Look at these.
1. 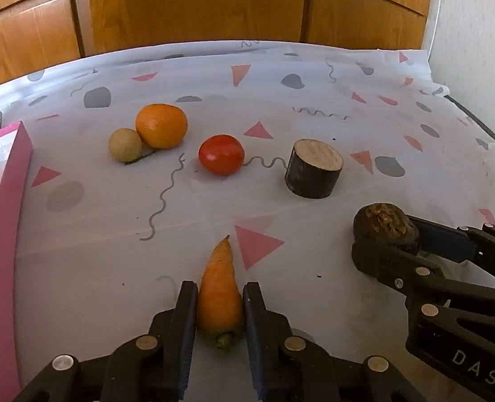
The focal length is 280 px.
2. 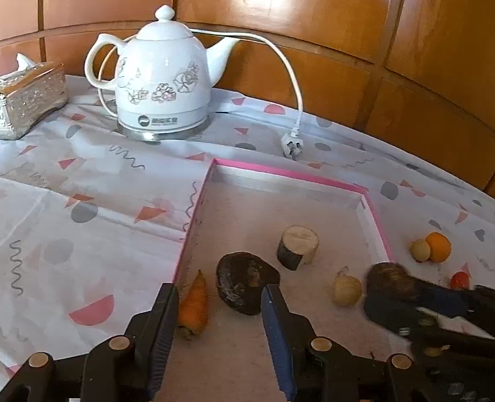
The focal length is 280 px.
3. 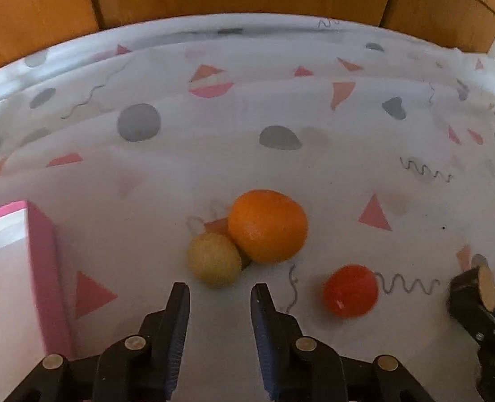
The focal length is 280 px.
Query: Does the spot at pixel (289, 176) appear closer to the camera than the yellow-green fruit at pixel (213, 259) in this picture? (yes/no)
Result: No
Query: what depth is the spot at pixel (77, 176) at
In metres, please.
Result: Approx. 0.150 m
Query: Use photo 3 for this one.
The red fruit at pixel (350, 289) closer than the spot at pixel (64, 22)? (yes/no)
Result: Yes
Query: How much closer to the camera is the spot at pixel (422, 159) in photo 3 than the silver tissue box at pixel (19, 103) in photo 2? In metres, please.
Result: 0.111 m
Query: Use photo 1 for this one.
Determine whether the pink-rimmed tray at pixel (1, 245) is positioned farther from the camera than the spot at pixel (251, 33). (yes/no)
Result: No
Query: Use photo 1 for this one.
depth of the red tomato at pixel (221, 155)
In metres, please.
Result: Approx. 0.175 m
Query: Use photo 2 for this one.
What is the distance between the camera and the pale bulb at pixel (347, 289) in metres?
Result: Approx. 0.204 m
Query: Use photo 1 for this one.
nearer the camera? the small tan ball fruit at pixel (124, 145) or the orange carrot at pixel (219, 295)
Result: The orange carrot
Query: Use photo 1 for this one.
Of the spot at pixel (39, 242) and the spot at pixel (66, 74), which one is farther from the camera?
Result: The spot at pixel (66, 74)
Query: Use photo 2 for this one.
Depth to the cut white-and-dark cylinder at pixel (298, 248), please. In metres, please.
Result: Approx. 0.223 m
